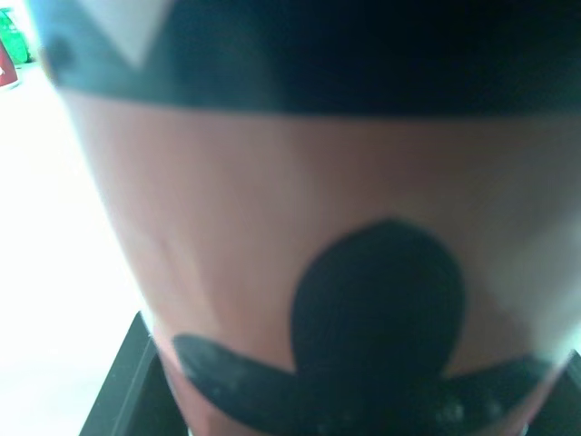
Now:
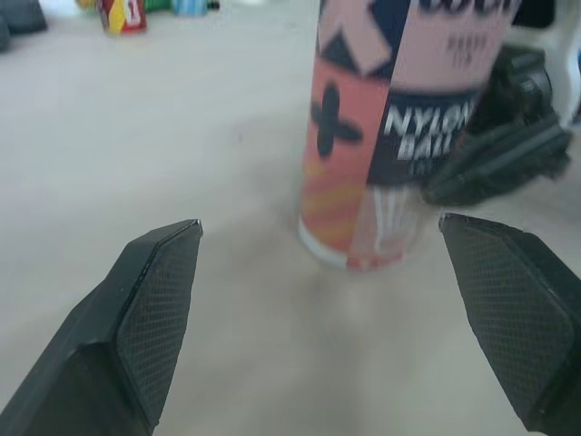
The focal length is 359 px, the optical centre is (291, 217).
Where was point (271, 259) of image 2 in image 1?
out of view
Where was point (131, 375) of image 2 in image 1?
on the gripper
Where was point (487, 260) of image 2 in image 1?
on the gripper
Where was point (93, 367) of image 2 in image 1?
on the gripper
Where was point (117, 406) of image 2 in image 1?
on the gripper
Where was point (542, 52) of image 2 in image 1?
out of view
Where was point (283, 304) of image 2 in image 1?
out of view
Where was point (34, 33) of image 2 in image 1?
out of view
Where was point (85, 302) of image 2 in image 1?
on the gripper
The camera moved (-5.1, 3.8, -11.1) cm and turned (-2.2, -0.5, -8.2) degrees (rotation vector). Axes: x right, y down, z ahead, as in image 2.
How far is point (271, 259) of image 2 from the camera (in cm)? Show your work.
In image 1: out of view, so can't triangulate
Estimated depth ~ 19.5 cm
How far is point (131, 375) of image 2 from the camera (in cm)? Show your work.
In image 1: it moves with the camera, so can't triangulate
Estimated depth ~ 6.0 cm
